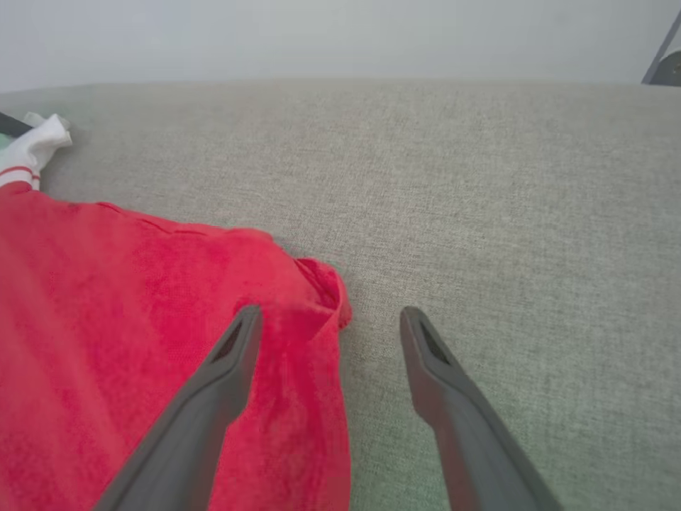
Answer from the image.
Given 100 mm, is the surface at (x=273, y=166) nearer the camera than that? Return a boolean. False
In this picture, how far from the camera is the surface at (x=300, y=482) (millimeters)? 122 mm.
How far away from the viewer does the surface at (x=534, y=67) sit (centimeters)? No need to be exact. 40 cm.
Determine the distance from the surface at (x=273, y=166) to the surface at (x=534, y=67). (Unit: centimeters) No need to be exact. 36 cm.
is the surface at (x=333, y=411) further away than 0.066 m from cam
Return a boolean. True
